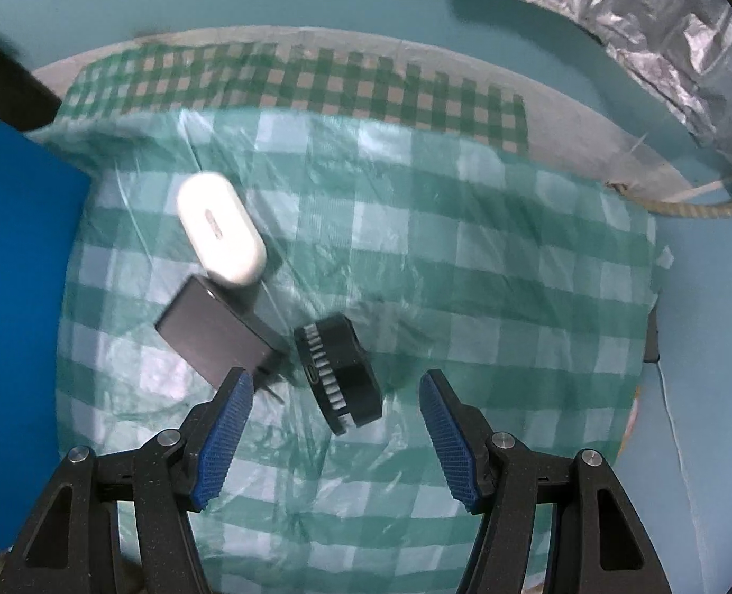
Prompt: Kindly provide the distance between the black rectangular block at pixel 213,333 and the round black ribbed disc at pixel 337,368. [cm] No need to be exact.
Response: 6 centimetres

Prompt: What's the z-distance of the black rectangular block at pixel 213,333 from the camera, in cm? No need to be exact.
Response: 15 centimetres

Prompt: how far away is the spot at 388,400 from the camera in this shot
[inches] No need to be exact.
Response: 8 inches

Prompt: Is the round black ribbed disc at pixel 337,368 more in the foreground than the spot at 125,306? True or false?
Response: true

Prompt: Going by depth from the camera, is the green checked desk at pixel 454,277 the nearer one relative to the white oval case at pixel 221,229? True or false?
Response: false

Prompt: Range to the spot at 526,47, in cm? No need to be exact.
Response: 44 centimetres

